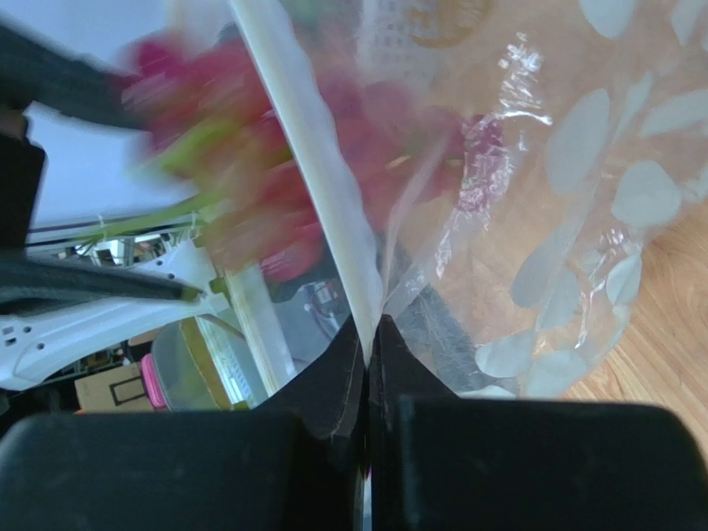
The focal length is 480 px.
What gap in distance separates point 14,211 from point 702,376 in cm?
34.8

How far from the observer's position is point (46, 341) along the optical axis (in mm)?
405

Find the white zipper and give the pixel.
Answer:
(313, 144)

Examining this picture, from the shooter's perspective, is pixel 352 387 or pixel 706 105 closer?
pixel 352 387

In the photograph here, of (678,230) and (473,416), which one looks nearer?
(473,416)

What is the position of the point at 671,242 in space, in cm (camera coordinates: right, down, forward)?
(18.5, -1.3, 26.9)

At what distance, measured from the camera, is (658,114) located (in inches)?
8.41

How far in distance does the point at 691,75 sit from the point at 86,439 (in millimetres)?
259

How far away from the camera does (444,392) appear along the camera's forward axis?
0.273 ft

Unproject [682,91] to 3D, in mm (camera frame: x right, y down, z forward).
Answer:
(148, -79, 207)

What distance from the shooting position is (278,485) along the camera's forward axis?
0.116 ft

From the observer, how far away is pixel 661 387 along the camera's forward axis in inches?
11.39

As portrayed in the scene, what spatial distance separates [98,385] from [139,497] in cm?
422.0

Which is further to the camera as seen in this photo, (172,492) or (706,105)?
(706,105)

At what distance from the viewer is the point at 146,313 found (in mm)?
431

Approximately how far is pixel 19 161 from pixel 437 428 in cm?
18.4

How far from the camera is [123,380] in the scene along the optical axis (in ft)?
12.26

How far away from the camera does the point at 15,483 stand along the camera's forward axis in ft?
0.10
